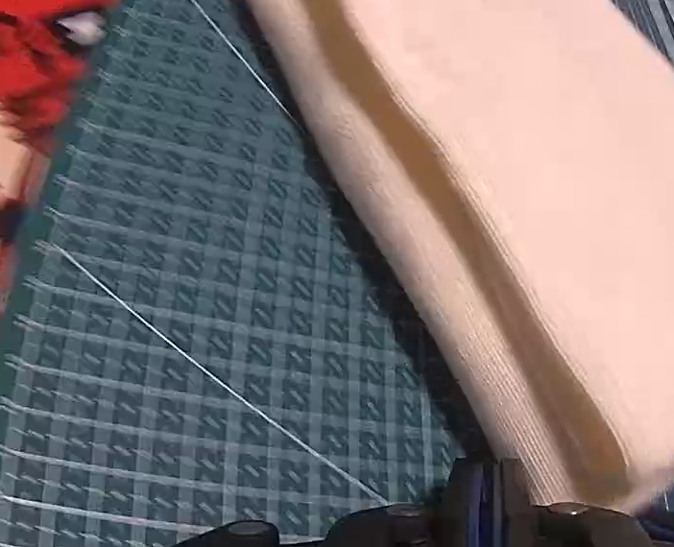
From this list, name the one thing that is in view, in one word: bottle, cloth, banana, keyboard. Cloth
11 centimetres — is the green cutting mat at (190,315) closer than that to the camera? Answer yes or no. no
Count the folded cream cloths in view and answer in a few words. One folded cloth
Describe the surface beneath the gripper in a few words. A green mat with grid lines
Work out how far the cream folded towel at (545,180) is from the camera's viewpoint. ~18.1 centimetres
